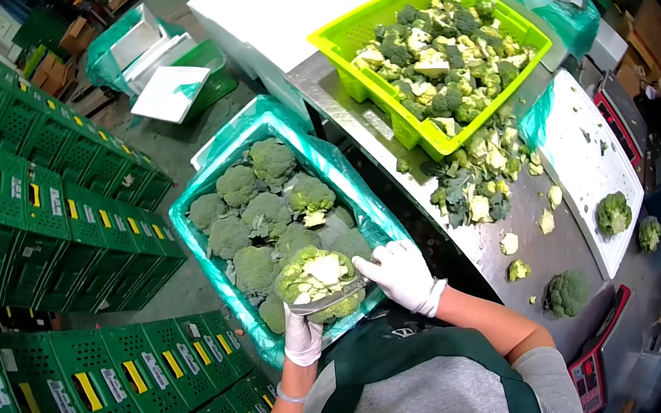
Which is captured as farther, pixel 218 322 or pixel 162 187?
pixel 162 187

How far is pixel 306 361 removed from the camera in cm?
36.8

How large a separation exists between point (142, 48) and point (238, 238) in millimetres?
1775

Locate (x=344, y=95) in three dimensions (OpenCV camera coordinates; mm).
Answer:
(41, -297, 678)

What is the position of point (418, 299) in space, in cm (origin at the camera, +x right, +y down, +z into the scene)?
(12.9, 13.2, 35.8)

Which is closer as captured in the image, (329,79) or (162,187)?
(329,79)

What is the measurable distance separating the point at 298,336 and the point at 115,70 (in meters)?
2.136

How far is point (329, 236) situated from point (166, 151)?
1.647 metres

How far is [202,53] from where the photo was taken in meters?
1.782

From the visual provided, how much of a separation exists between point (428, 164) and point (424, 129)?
0.175 m

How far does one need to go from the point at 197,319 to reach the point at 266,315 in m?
0.797

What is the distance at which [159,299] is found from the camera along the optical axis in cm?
149.4

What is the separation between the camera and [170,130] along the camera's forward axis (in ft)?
5.822

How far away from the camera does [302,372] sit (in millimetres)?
366

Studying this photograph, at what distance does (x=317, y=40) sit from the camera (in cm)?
53.5

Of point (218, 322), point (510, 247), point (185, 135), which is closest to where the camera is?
point (510, 247)

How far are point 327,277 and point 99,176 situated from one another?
1.465 meters

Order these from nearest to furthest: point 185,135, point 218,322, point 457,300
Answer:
1. point 457,300
2. point 218,322
3. point 185,135

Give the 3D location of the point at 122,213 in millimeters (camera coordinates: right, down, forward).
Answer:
(-1160, 51, 1182)

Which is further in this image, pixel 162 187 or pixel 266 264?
pixel 162 187

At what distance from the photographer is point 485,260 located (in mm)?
536

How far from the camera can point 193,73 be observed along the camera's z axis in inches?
57.22

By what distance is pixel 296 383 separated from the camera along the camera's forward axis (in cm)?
36.6
